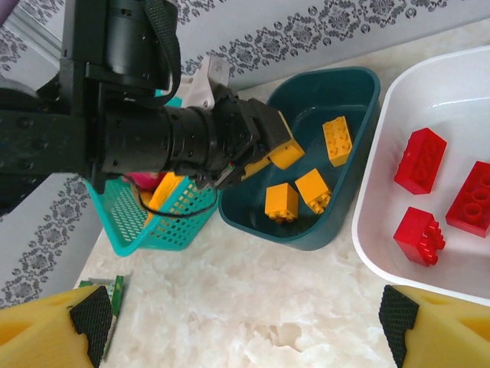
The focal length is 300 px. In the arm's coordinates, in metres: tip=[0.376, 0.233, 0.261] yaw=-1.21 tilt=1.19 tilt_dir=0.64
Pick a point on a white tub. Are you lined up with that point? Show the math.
White tub: pixel (459, 92)
Going straight down, the gripper lands: below the picture
Error right in the picture ≈ 0.137 m
Error up in the picture ≈ 0.258 m
Picture right, in the arm's axes = (cos(yaw), sin(yaw)) = (cos(-1.21), sin(-1.21)) = (0.353, -0.936)
Picture up, in the arm's axes = (-sin(yaw), cos(yaw)) = (0.936, 0.353)
Move = error right × picture right + error up × picture up = 0.137 × (0.353, -0.936) + 0.258 × (0.936, 0.353) = (0.290, -0.037) m
Goal = tip + move = (0.376, 0.233) + (0.290, -0.037) = (0.666, 0.196) m
Length of the move = √(0.290² + (-0.037)²) = 0.292 m
Lined up (within 0.02 m)? 0.292 ≥ 0.02, so no
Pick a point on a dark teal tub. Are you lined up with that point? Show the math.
Dark teal tub: pixel (348, 95)
Going straight down, the gripper lands: below the picture
Error right in the picture ≈ 0.027 m
Error up in the picture ≈ 0.326 m
Picture right, in the arm's axes = (cos(yaw), sin(yaw)) = (cos(-1.21), sin(-1.21)) = (0.353, -0.936)
Picture up, in the arm's axes = (-sin(yaw), cos(yaw)) = (0.936, 0.353)
Move = error right × picture right + error up × picture up = 0.027 × (0.353, -0.936) + 0.326 × (0.936, 0.353) = (0.315, 0.090) m
Goal = tip + move = (0.376, 0.233) + (0.315, 0.090) = (0.691, 0.323) m
Length of the move = √(0.315² + 0.090²) = 0.328 m
Lined up (within 0.02 m)? 0.328 ≥ 0.02, so no
